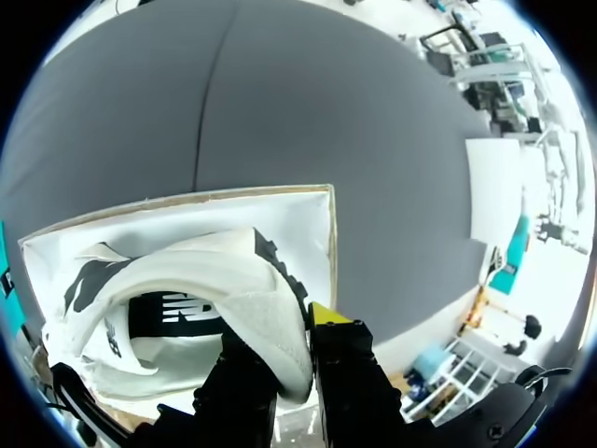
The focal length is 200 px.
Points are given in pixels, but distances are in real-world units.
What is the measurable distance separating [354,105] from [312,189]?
7.70 inches

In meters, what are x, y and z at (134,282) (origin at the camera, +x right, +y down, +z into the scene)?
(-0.078, 0.025, 0.066)

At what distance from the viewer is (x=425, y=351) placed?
6.786 feet

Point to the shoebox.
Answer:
(281, 213)

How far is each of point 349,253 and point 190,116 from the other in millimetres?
278

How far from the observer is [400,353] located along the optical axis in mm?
1790

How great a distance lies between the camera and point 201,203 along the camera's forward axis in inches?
4.50

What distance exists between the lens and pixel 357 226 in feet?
0.904

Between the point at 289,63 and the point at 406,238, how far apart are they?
33.9 cm

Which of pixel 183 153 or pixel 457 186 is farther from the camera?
pixel 457 186

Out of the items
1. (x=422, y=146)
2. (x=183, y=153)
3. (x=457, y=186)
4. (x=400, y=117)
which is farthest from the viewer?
(x=457, y=186)

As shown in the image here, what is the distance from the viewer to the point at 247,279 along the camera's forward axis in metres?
0.081

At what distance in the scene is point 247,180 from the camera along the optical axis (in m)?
0.214

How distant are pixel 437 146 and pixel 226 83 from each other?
0.400 meters

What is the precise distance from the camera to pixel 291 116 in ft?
0.700

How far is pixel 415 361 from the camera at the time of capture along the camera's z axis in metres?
2.101

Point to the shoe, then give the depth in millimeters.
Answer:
(186, 285), 68 millimeters

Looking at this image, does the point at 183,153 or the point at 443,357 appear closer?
the point at 183,153

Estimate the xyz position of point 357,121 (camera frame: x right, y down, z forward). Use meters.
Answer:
(0.082, -0.155, 0.244)
